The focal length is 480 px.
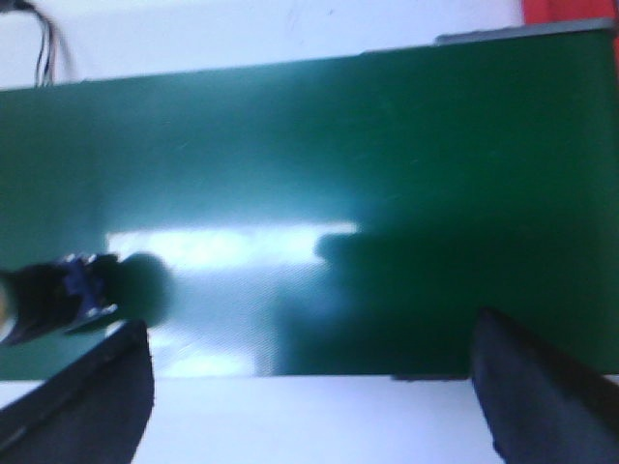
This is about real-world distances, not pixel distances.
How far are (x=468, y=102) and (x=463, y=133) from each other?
0.014m

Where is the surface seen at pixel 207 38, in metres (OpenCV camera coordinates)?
(-0.063, -0.116, 0.303)

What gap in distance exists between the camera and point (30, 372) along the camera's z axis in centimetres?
22.3

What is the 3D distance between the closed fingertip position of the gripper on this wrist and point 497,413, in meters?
0.041

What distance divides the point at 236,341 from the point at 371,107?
12.2cm

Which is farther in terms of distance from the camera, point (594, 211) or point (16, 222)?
point (16, 222)

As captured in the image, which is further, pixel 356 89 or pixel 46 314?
pixel 356 89

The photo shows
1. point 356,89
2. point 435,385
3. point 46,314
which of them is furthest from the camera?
point 435,385

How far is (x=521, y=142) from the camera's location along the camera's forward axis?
0.682 feet

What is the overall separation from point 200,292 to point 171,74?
103mm

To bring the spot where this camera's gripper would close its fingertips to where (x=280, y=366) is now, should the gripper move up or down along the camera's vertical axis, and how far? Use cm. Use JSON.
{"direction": "down", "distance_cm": 3.3}

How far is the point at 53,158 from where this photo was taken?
22.8cm

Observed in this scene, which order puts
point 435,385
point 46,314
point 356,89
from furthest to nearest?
1. point 435,385
2. point 356,89
3. point 46,314

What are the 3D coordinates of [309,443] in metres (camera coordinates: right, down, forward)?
(0.001, 0.129, 0.279)

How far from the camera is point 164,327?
0.218 meters

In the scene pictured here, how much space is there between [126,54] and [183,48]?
0.124 feet

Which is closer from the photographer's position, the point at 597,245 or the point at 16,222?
the point at 597,245

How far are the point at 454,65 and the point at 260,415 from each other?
21.7 centimetres

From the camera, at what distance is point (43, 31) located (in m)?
0.314

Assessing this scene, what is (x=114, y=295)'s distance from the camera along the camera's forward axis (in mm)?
221

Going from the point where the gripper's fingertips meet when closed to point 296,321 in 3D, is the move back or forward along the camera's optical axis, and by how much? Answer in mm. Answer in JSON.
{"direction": "forward", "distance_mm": 96}

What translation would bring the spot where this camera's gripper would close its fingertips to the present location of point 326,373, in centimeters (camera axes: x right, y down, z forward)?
(0.6, 3.5, 9.3)

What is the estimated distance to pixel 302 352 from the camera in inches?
8.30

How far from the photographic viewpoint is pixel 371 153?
0.214 meters

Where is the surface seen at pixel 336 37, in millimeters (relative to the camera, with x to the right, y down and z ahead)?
(18, -113, 295)

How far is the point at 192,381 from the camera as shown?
28.7cm

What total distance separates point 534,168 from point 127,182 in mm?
183
